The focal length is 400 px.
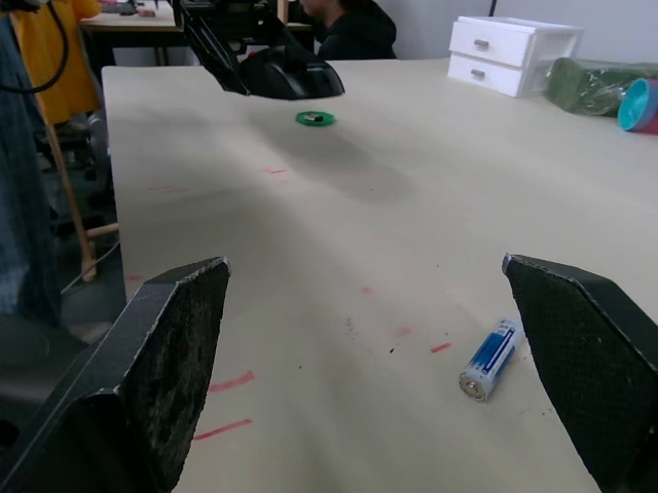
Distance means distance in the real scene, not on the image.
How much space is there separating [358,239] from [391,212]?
51 mm

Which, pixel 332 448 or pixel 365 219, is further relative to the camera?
pixel 365 219

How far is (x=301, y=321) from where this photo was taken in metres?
0.20

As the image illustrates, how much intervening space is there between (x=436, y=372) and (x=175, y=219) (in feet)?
0.67

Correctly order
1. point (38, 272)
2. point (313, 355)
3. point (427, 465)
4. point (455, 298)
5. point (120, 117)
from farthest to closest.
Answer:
point (38, 272) > point (120, 117) > point (455, 298) > point (313, 355) > point (427, 465)

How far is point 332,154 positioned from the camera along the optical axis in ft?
1.32

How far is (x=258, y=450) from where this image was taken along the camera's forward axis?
0.15 metres

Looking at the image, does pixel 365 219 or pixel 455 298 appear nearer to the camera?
pixel 455 298

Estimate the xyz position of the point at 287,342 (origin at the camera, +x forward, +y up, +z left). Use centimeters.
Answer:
(19.2, -4.9, 1.7)

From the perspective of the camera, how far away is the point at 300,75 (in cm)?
26.8

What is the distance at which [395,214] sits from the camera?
30.3cm

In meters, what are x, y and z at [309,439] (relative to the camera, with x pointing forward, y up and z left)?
(0.150, -0.075, 0.005)

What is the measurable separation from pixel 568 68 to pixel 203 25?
60.1 cm

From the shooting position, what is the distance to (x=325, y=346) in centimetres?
19.0

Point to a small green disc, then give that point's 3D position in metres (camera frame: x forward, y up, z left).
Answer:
[314, 120], at (0.488, 0.146, 0.010)

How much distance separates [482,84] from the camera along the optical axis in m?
0.72

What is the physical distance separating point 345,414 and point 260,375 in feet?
0.13

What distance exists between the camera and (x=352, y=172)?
1.205 ft
